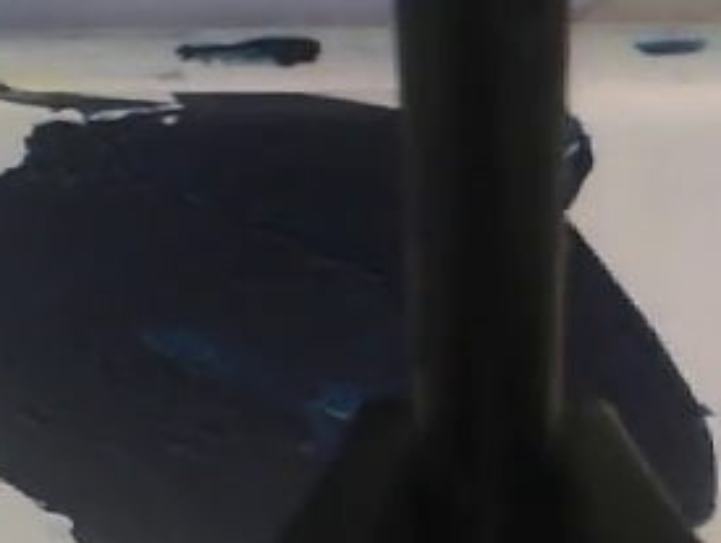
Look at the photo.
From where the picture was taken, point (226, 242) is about 18.2 centimeters away.
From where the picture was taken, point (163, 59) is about 14.6 centimeters away.
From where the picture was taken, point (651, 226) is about 15.8 centimeters away.
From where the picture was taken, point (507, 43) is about 7.9 centimeters away.
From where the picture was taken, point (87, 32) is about 15.8 centimeters away.
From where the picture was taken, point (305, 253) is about 17.9 centimeters away.
